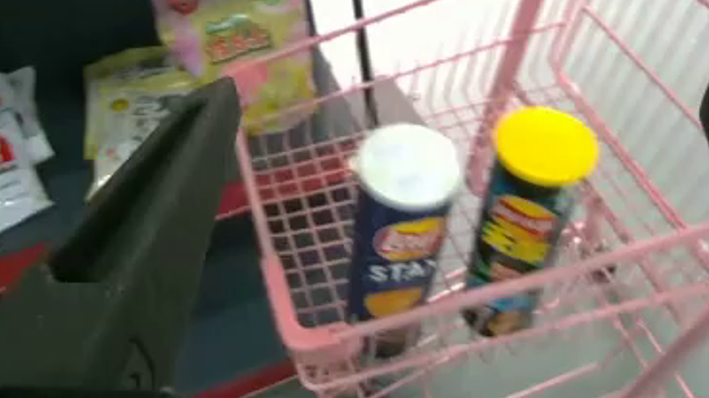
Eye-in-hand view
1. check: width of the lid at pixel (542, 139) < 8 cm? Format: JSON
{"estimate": true}
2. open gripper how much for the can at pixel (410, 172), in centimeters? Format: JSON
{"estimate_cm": 6}
